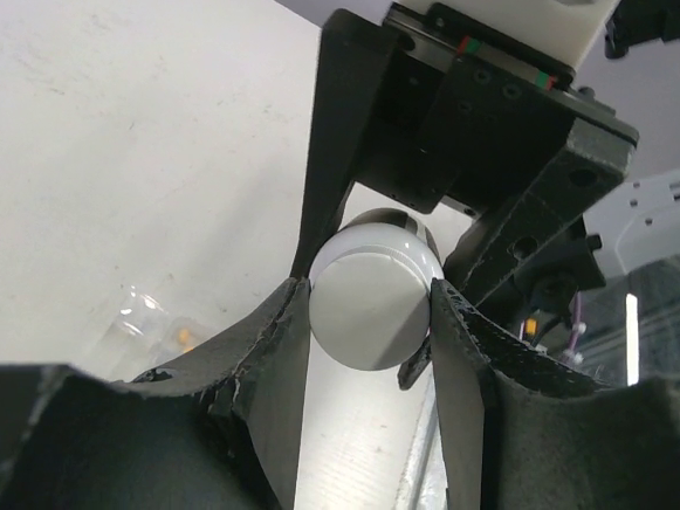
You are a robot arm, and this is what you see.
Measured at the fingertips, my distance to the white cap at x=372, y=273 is 1.0cm.
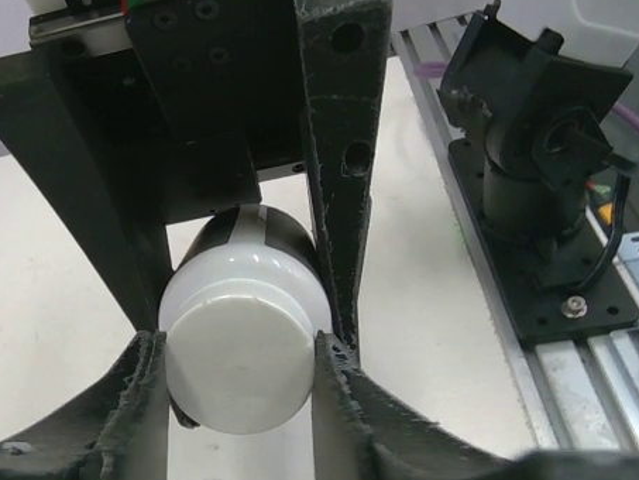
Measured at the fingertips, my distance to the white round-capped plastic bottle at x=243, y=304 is 2.1cm.
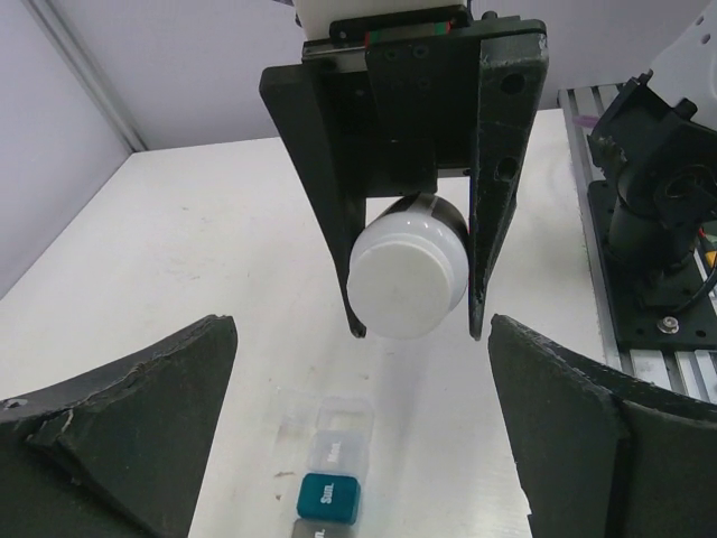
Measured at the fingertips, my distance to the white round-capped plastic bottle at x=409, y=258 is 3.1cm.
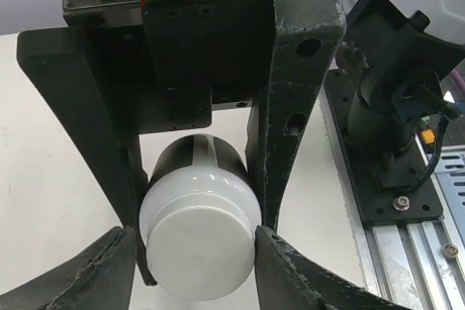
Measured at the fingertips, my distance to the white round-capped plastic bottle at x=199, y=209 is 1.7cm.
